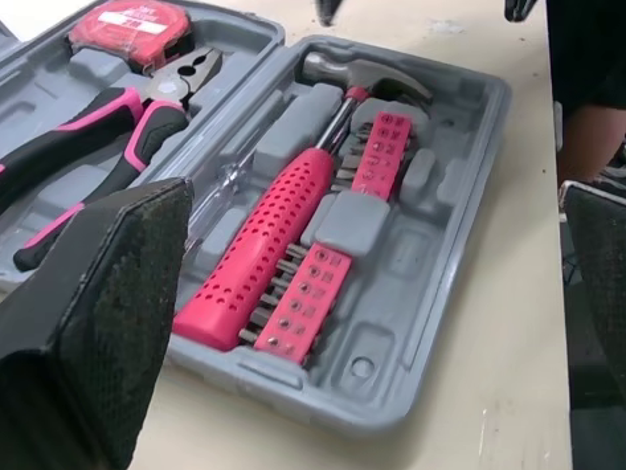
Operator: Distance of the grey tool case at <385, 358> from the lens, in centimeters? A rough figure will do.
Robot: about 18 cm
Operator: Is the distance from the camera to the spot at <327, 428> smaller than the distance from the camera to the dotted pink hammer at <266, 242>? (Y/N)
Robot: Y
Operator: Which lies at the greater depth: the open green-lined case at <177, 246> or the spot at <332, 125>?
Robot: open green-lined case not found
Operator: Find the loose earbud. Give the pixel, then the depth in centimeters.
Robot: not in frame
Operator: How far back from the lens is the open tool case at <451, 254>, in centimeters? A rough figure will do.
Robot: about 19 cm
